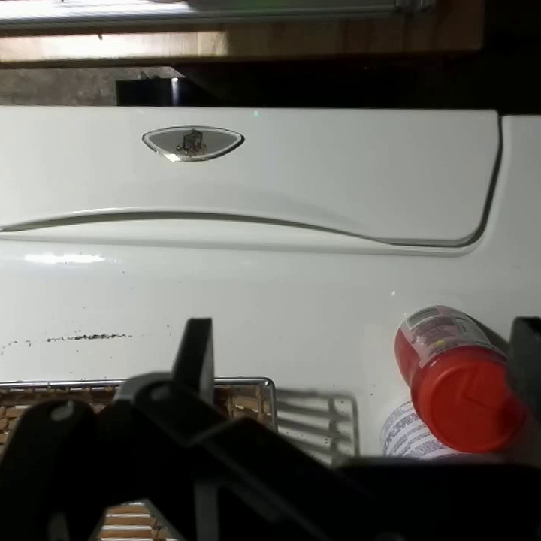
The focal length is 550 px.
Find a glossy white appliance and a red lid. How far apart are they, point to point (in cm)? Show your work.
Glossy white appliance: pixel (43, 230), depth ≈ 52.1 cm
Red lid: pixel (471, 412), depth ≈ 36.4 cm
Offset in the image plane ≈ 36.8 cm
Depth offset = 52.1 − 36.4 = 15.7 cm
Total distance = √(offset in the image plane² + depth offset²) = √(36.8² + 15.7²) = 40.0 cm
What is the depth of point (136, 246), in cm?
51.6
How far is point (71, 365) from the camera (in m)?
0.54
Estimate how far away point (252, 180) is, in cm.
50.4
